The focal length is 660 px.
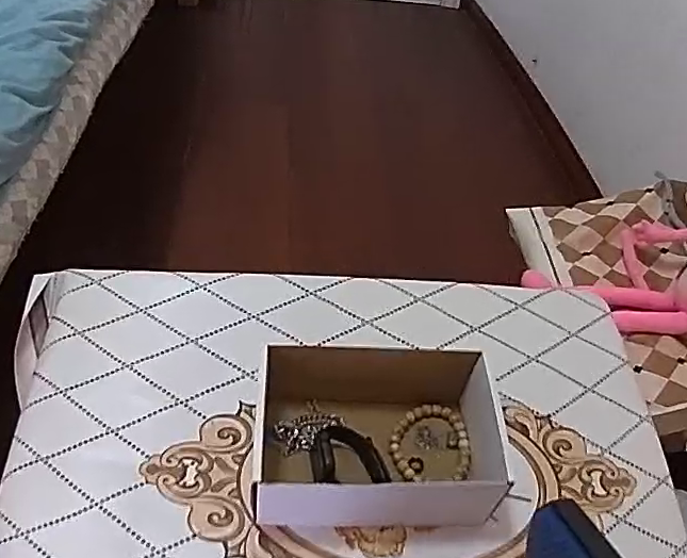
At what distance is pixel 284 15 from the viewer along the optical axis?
2.31m

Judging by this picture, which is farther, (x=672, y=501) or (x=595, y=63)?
(x=595, y=63)

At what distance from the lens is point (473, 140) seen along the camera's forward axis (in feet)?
5.86

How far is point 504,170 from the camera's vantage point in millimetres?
1690

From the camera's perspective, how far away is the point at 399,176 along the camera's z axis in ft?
5.28

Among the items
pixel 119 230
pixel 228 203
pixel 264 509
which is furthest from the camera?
pixel 228 203

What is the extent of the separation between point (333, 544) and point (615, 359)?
13.89 inches

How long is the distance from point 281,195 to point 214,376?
3.213ft

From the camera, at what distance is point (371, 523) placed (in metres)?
0.47

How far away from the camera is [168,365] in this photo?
0.56m

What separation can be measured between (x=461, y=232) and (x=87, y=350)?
1058 mm

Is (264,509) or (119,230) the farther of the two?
(119,230)

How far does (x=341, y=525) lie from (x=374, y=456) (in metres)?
0.06

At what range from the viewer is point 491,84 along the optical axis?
205.3 cm

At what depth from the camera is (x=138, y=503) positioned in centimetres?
46.5

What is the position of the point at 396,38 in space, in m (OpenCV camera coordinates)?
(0.206, -0.858, 2.236)

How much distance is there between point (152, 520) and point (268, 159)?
1244 mm

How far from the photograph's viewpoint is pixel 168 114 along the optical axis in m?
1.71

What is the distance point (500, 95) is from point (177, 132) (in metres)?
1.02

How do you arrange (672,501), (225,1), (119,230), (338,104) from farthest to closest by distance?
(225,1) > (338,104) > (119,230) > (672,501)

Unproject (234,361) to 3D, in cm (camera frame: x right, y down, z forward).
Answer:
(-9.7, 7.4, 57.8)

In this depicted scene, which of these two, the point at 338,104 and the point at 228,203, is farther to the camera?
the point at 338,104

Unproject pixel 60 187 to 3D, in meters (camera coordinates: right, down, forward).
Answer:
(-0.665, -0.223, 1.438)
